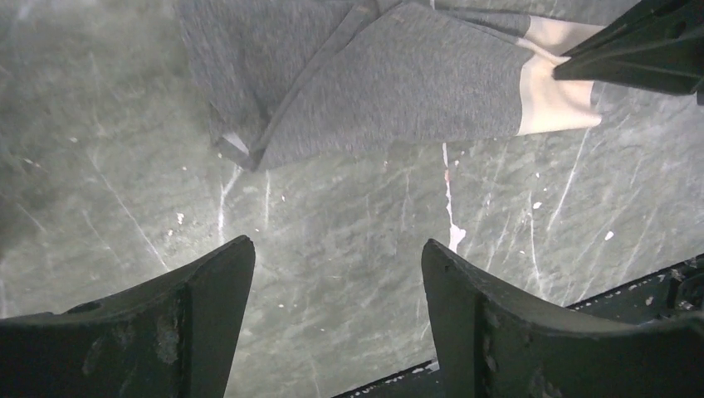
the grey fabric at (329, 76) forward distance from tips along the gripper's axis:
4.9 inches
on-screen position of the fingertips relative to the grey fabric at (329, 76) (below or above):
below
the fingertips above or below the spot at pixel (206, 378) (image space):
above
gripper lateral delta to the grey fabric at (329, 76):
left: 0.4 inches
